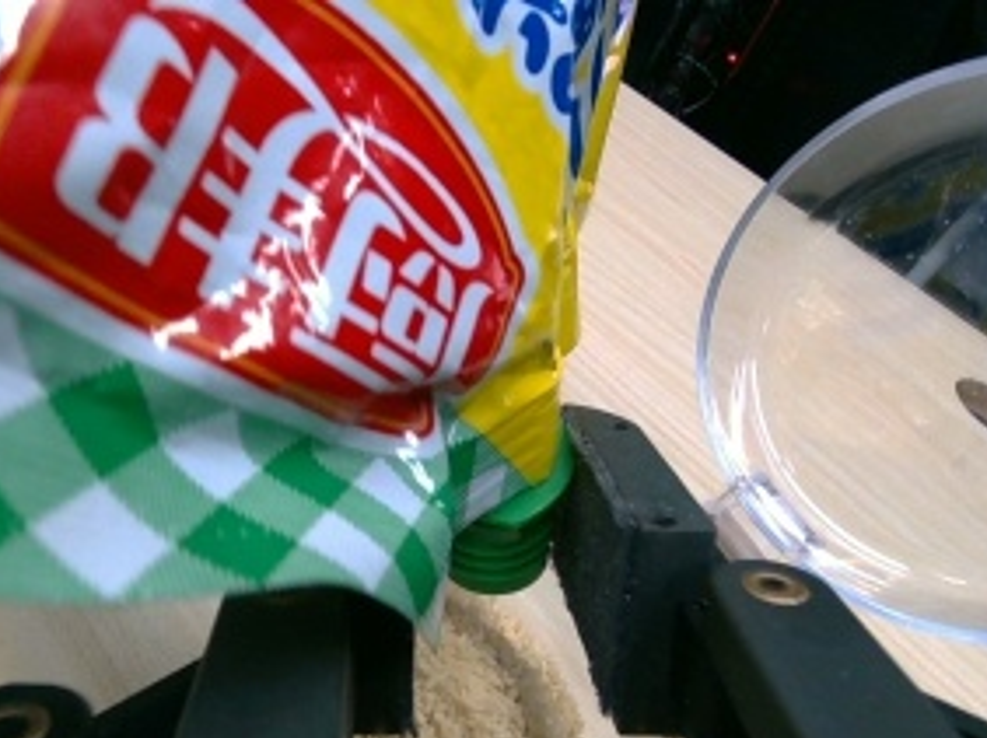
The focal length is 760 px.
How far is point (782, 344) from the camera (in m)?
0.13
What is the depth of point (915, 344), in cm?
12.5
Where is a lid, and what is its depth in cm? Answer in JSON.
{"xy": [932, 355], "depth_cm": 12.4}
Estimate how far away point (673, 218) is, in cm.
44.9
